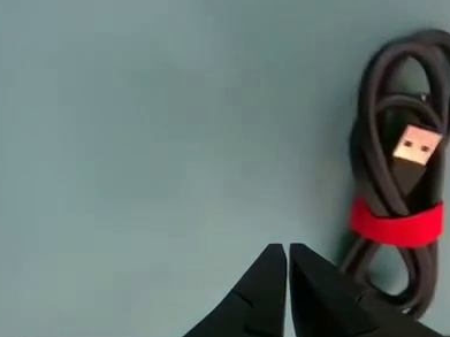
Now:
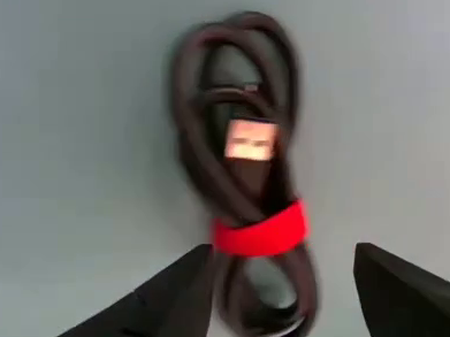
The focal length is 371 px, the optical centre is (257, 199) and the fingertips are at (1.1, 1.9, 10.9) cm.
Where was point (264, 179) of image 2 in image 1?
[418, 180]
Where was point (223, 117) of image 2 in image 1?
[395, 120]
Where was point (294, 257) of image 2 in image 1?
[424, 251]
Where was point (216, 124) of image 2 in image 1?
[386, 123]
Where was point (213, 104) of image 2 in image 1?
[390, 107]
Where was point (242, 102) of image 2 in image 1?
[414, 110]
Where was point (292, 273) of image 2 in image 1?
[419, 264]
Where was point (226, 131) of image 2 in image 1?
[398, 135]
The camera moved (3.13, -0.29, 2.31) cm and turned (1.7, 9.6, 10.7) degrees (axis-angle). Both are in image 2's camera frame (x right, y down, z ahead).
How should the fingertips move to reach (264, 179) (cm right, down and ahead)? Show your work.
Match in image 1: (418, 180)
Lens distortion: small
Corrected for the turn = (418, 180) rotated by (-1.7, -9.6, -10.7) degrees = (344, 169)
Disparity in x = 344 - 264 = 80 px
Pixels from centre = 344 - 257 = 87 px
Depth = (focal length × move right - pixels from centre × move ahead) / disparity = (371 × 3.13 - 87 × 2.31) / 80 = (1161.23 - 200.97) / 80 = 960.26 / 80 = 12.0 cm
Right of the camera = (x - centre x) × depth / focal length = (264 - 257) × 12.0 / 371 = 0.2 cm
Down from the camera = (y - centre y) × depth / focal length = (179 - 199) × 12.0 / 371 = -0.6 cm
From the fingertips = (right, down, depth) - fingertips = (0.2, -0.6, 12.0) - (1.1, 1.9, 10.9) = (-0.9, -2.5, 1.1) cm
Between the fingers? no
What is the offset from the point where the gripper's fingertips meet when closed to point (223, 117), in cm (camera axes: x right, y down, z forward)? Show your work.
Match in image 1: (395, 120)
Lens distortion: small
Corrected for the turn = (395, 120) rotated by (-1.7, -9.6, -10.7) degrees = (313, 117)
Disparity in x = 313 - 223 = 90 px
Pixels from centre = 313 - 257 = 56 px
Depth = (focal length × move right - pixels from centre × move ahead) / disparity = (371 × 3.13 - 56 × 2.31) / 90 = (1161.23 - 129.36) / 90 = 1031.87 / 90 = 11.5 cm
Right of the camera = (x - centre x) × depth / focal length = (223 - 257) × 11.5 / 371 = -1.1 cm
Down from the camera = (y - centre y) × depth / focal length = (117 - 199) × 11.5 / 371 = -2.5 cm
From the fingertips = (right, down, depth) - fingertips = (-1.1, -2.5, 11.5) - (1.1, 1.9, 10.9) = (-2.2, -4.4, 0.6) cm
Between the fingers? no
